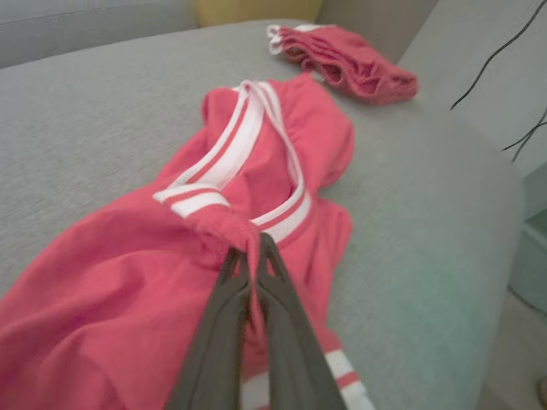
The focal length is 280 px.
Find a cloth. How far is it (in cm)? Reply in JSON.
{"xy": [331, 52], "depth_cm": 30.3}
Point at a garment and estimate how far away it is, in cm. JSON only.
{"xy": [78, 346], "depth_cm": 10.7}
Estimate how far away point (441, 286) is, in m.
0.23
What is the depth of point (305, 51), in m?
0.32
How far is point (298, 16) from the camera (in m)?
0.62
